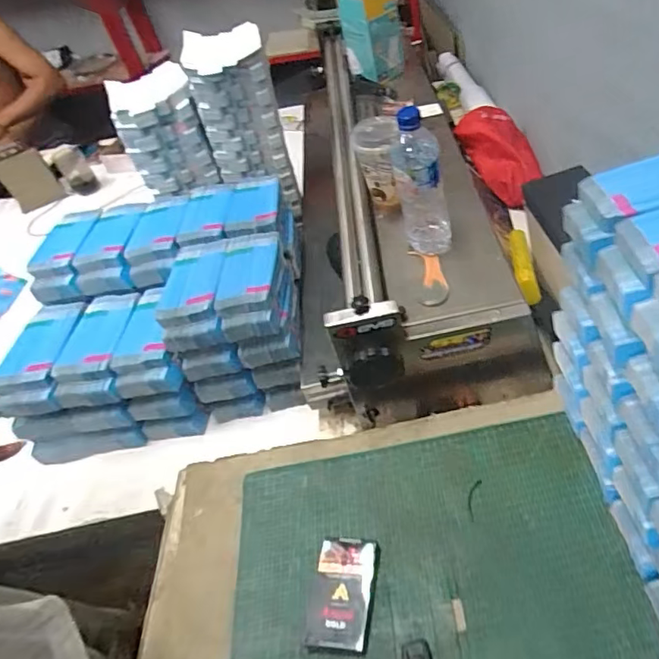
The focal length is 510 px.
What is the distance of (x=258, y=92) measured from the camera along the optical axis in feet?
2.78

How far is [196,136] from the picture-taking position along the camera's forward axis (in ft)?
2.94

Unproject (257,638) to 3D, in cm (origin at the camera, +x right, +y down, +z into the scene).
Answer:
(-6.2, 30.8, 62.8)

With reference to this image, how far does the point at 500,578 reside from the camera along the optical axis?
1.953 ft

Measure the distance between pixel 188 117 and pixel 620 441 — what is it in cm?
80.6

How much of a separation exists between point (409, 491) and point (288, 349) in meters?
0.26

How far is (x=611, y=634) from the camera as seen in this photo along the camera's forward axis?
0.54m

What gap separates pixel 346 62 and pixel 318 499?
1.00m

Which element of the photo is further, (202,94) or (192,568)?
(202,94)

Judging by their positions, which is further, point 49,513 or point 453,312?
point 49,513

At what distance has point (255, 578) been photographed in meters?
0.66

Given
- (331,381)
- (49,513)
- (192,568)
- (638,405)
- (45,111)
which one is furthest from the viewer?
(45,111)

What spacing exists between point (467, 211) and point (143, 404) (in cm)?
56.9

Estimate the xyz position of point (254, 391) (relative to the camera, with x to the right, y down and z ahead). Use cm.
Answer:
(-10.4, 8.3, 84.7)

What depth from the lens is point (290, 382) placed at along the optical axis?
2.748 ft

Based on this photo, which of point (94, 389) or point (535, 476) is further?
point (94, 389)

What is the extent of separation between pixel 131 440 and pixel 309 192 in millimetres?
797

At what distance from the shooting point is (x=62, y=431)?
0.89 meters

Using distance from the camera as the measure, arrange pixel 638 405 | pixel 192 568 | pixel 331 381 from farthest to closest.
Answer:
pixel 331 381 → pixel 192 568 → pixel 638 405

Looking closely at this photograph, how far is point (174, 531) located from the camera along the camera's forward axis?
721 millimetres

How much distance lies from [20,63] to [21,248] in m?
0.69

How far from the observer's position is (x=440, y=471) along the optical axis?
67.7 centimetres

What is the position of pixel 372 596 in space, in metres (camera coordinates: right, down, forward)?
(0.056, 0.275, 0.613)
